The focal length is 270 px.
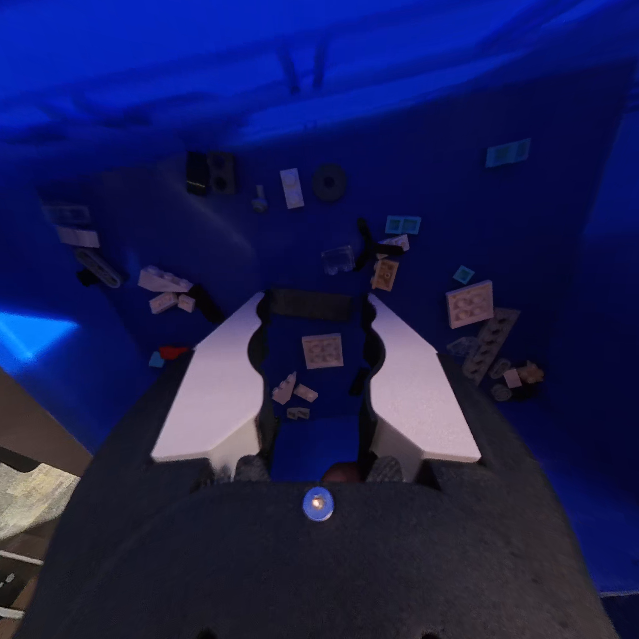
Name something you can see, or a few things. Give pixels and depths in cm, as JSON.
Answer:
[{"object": "white square plate", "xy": [322, 350], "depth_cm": 16.9}, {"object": "dark long plate", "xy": [309, 308], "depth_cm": 15.4}, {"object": "blue bin", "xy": [311, 86], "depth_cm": 6.8}]

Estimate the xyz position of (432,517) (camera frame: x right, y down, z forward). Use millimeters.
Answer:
(21, 36, 49)

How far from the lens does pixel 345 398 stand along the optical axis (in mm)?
195

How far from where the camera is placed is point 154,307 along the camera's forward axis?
5.94 inches

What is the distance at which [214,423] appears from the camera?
0.224 feet

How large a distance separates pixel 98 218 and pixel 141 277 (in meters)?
0.033

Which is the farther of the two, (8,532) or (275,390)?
(8,532)

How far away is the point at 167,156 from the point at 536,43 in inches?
5.29

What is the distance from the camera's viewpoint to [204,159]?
0.380 feet

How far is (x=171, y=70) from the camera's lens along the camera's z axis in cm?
4.8

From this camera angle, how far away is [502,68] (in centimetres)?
9.2

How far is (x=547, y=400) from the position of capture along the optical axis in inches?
7.18

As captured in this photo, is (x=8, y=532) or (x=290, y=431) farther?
(x=8, y=532)

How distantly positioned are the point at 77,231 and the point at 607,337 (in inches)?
10.61

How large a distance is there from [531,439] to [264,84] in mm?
229

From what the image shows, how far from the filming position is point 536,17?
5.7 cm

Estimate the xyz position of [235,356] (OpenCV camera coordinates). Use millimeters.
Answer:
(-28, 13, 90)

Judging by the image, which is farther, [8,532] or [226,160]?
[8,532]
